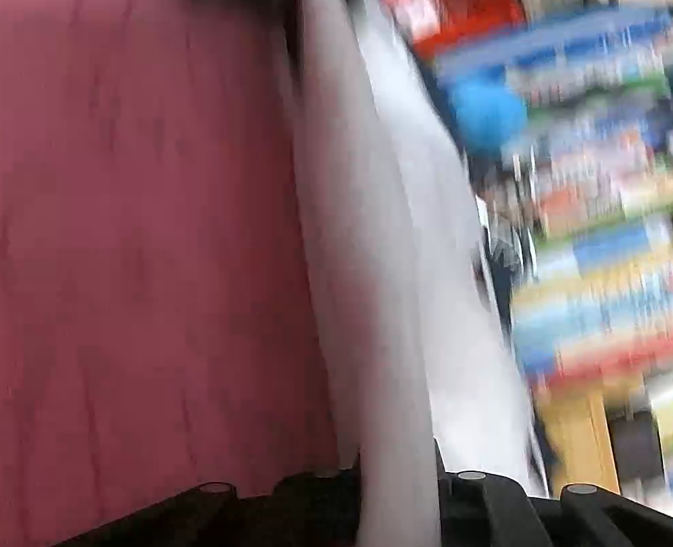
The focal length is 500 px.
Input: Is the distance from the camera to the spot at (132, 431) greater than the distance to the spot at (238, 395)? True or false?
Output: False
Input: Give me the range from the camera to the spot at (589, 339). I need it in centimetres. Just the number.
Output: 39.0
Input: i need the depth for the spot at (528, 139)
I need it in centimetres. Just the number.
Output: 44.3
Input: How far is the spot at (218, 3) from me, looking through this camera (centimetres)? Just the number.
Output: 18.4
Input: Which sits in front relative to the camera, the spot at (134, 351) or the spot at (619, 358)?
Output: spot at (134, 351)
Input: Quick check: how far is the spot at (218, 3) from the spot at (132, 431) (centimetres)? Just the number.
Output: 16.5
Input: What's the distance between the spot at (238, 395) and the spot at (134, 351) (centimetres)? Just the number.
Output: 3.7
